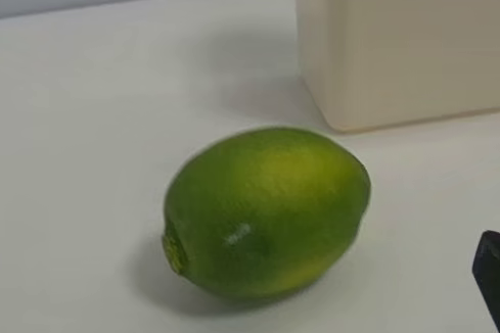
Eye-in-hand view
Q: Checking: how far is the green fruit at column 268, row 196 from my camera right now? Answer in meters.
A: About 0.255 meters.
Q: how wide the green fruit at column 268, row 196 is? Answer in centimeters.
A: About 8.1 centimeters.
